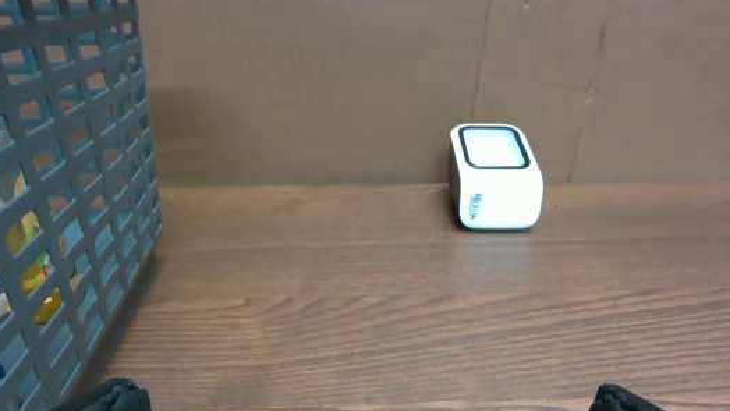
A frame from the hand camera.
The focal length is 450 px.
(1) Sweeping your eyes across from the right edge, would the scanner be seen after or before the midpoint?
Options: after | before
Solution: before
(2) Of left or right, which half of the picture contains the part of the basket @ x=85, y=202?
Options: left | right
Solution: left
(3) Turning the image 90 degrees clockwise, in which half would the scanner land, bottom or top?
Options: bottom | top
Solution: bottom
